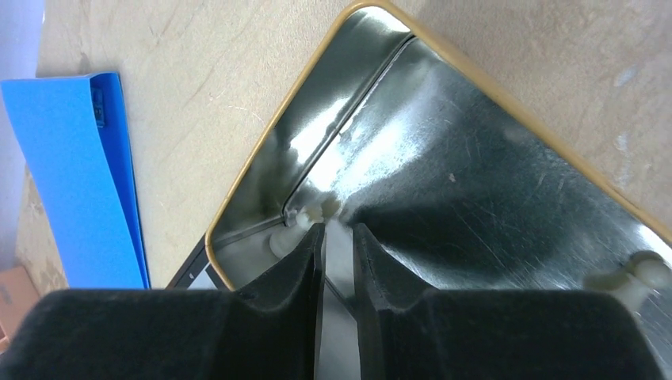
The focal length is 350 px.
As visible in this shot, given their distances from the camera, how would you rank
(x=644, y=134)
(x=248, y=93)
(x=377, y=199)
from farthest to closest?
(x=248, y=93)
(x=377, y=199)
(x=644, y=134)

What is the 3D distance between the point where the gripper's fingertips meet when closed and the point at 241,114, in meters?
0.086

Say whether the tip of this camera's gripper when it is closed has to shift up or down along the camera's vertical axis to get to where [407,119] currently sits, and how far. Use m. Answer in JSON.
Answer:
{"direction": "up", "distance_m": 0.045}

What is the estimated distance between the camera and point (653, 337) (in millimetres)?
107

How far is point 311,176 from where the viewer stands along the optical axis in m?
0.163

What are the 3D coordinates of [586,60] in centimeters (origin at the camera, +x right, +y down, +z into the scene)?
(7.4, -4.1, 10.3)

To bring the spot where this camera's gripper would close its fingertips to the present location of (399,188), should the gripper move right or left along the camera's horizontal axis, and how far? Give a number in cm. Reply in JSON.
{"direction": "right", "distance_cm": 2.5}

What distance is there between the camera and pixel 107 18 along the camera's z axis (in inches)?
9.11

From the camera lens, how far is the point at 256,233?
156 millimetres

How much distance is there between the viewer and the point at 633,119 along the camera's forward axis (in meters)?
0.100

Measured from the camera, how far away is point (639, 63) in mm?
97

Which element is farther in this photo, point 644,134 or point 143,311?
point 644,134

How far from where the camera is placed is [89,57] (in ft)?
0.835

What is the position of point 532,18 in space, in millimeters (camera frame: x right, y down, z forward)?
(61, -56, 108)

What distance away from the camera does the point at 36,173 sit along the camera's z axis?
319mm

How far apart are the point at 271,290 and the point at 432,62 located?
0.096m

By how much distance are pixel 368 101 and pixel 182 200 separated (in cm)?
15.4

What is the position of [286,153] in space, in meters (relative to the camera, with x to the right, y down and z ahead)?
(-0.022, -0.017, 0.134)

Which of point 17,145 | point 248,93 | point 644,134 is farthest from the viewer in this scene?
point 17,145

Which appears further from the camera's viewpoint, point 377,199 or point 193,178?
point 193,178

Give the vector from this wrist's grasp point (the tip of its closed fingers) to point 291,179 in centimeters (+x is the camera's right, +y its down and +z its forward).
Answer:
(-2.2, -2.3, 0.8)

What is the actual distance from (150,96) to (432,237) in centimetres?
20.1

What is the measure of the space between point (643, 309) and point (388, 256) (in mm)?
82

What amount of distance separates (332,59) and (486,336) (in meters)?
0.090

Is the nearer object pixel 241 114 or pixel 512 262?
pixel 512 262

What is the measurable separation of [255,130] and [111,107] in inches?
5.16

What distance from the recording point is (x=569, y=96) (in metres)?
0.107
